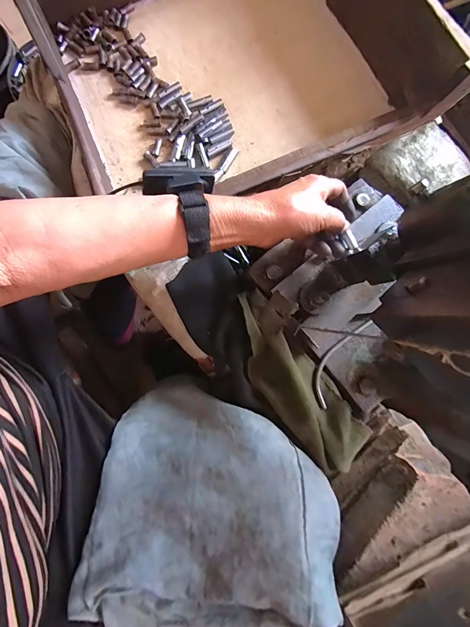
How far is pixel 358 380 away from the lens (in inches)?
16.25

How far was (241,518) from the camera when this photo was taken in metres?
0.36

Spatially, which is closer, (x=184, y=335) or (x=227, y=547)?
(x=227, y=547)

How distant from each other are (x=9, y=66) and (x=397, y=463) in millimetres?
1033

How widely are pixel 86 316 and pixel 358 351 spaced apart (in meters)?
0.73

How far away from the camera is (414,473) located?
1.526ft

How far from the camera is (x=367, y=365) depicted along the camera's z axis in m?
0.41

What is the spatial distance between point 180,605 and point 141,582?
0.04 m

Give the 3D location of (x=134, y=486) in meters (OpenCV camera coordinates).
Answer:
(-0.113, 0.175, 0.372)

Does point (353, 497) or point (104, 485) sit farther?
point (353, 497)

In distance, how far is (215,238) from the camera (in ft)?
0.90

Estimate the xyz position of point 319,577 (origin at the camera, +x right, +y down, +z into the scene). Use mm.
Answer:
(75, 238, 370)

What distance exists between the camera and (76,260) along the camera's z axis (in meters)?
0.23

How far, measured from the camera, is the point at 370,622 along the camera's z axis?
39.0 cm

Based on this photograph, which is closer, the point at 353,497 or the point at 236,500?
the point at 236,500

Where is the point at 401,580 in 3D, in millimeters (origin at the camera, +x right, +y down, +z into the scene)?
(165, 260, 409)

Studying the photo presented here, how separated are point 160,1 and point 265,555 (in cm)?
73.3

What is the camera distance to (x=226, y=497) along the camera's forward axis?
0.37 m

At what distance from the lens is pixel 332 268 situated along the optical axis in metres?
0.39

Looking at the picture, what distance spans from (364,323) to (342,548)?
0.917ft

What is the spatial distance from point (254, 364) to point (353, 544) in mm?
255
